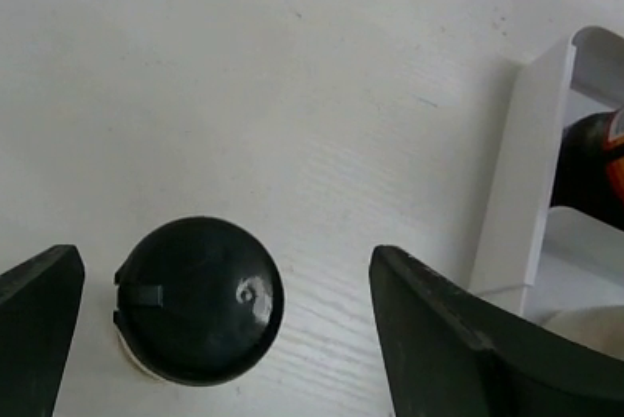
The estimated width of the black-capped jar is forty-one millimetres.
Seen from the camera, the black-capped jar lies at a depth of one hundred forty-nine millimetres.
In the real scene, the black-capped jar at x=200, y=301 and the tray at x=530, y=166 are separated by one hundred eighty-three millimetres, point to point.
